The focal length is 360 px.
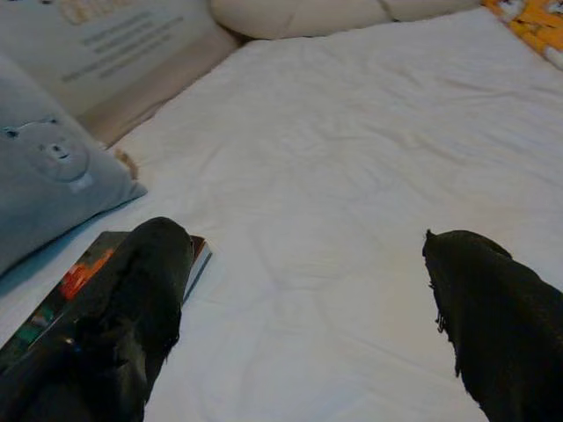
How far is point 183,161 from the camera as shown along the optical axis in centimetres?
55.9

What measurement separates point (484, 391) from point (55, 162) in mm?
471

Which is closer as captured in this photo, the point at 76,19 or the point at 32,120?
the point at 32,120

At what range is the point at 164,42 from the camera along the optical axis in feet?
2.839

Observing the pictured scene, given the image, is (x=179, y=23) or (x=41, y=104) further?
(x=179, y=23)

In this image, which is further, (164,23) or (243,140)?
(164,23)

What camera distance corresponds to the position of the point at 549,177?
14.56 inches

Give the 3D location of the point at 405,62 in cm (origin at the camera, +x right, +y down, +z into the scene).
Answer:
(23.9, -28.1, 68.8)

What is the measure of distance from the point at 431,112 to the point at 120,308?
0.546 meters

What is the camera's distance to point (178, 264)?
3.57 inches

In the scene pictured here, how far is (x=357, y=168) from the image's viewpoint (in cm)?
45.1

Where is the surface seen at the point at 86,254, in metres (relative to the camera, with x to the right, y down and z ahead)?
(-0.212, 0.050, 0.391)

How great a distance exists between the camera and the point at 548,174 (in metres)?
0.372

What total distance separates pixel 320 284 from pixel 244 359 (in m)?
0.091

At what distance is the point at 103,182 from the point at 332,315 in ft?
1.135

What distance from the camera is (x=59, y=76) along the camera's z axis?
2.085 feet

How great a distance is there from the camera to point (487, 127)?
46.1 cm

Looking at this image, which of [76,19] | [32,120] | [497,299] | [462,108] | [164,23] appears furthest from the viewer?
[164,23]

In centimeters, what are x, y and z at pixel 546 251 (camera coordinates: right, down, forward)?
(22.5, 3.6, 30.2)

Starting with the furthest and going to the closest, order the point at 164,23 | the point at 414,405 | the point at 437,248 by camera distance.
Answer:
the point at 164,23 > the point at 414,405 > the point at 437,248

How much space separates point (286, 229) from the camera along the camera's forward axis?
38.7 cm

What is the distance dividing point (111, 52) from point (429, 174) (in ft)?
2.202

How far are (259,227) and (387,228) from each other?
13.6 centimetres
